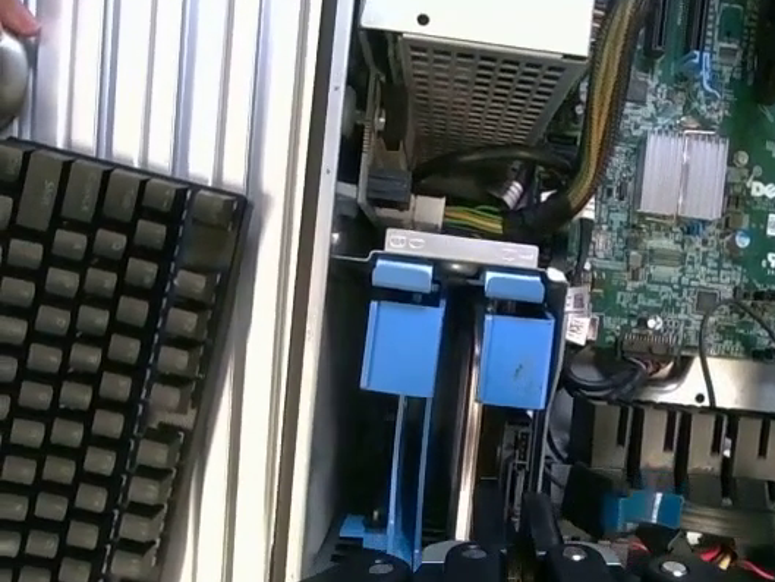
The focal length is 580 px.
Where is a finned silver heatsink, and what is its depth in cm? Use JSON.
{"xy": [681, 186], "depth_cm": 30.2}
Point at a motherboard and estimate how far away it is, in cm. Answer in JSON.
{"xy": [750, 188], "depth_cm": 31.2}
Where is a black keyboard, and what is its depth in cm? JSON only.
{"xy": [119, 257], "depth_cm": 28.2}
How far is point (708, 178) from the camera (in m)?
0.30
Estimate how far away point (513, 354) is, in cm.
17.1
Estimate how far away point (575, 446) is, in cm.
25.5
